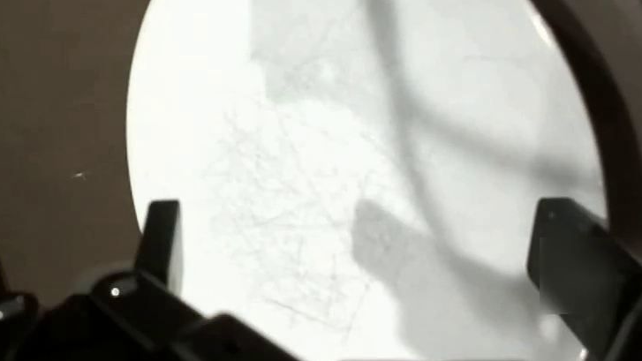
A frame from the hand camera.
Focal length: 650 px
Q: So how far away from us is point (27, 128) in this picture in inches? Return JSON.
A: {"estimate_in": 16.1}
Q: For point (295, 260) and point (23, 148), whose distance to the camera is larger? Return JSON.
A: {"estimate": "point (23, 148)"}
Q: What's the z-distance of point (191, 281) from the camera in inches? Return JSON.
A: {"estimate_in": 11.2}
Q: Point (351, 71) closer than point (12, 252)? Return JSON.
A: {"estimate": true}
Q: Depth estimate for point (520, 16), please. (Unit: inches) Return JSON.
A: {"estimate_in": 6.8}
